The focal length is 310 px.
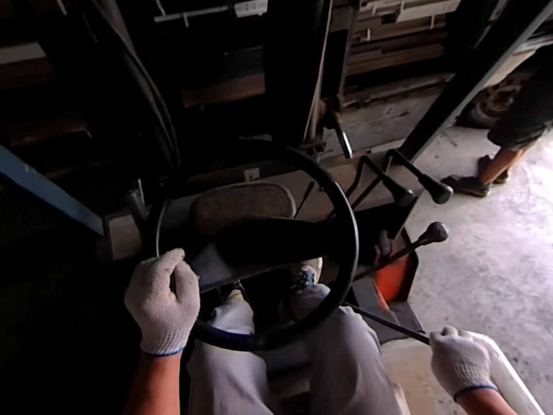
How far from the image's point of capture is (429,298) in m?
1.809

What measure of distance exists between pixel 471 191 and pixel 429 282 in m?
0.804

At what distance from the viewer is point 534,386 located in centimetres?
151.7

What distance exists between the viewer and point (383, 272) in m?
1.279

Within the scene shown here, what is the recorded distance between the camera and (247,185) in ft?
2.496

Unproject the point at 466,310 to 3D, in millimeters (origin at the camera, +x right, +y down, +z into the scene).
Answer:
(1070, 586, 1759)

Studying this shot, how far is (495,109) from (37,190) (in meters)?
2.858

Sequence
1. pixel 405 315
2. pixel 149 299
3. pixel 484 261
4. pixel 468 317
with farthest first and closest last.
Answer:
pixel 484 261 > pixel 468 317 > pixel 405 315 > pixel 149 299

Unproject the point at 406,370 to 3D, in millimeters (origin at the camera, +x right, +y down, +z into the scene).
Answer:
(343, 435, 811)

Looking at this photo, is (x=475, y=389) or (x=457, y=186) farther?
(x=457, y=186)

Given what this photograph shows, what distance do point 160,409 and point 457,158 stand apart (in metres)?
2.650

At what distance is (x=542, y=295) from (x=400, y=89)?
1.429 m

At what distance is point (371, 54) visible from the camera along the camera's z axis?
178.4 cm

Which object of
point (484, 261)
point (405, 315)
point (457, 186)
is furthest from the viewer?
point (457, 186)

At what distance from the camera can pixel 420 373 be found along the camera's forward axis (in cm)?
80.4

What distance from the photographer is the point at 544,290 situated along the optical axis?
1.795 m

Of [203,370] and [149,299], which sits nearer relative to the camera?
[149,299]

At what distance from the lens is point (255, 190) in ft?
2.490

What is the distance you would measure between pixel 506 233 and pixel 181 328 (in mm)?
2295

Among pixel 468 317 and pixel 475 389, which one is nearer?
pixel 475 389

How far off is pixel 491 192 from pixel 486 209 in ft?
0.519

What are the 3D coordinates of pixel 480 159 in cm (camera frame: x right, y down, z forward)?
(153.6, -35.8, 241.8)

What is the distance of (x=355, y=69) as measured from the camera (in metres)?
1.856
